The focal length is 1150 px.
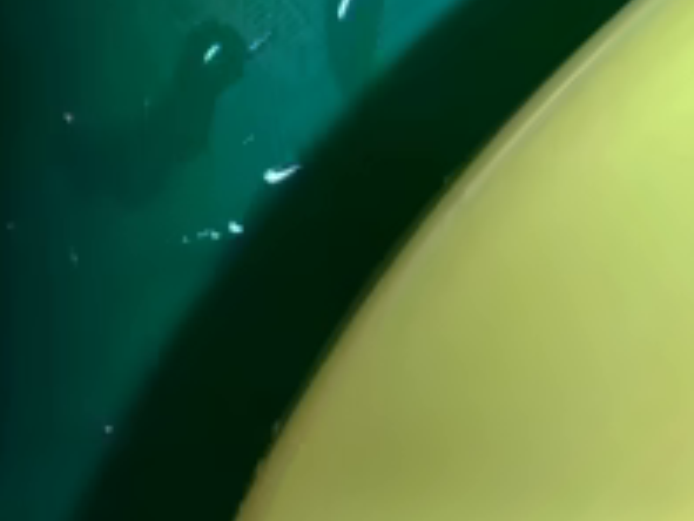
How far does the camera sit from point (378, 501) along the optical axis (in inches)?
3.74

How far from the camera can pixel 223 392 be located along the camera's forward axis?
0.296ft

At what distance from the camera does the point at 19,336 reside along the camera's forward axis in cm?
8.5

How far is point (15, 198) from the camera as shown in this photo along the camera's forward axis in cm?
8.3

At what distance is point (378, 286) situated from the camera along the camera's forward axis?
92 mm

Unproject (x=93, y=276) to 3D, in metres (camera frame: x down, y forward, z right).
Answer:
(0.001, 0.086, -0.019)

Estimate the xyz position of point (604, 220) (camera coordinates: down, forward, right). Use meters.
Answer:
(-0.003, 0.096, 0.020)

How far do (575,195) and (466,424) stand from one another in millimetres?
20

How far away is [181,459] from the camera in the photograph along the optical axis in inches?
3.57

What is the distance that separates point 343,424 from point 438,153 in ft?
0.074

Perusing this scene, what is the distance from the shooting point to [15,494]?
87mm

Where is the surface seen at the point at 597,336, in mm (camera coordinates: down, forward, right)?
(6, 98, 20)

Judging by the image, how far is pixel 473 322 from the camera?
0.310 ft

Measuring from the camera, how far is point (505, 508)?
9.8 centimetres

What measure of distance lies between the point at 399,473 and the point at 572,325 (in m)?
0.019

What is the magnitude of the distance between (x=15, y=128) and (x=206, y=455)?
0.098 feet
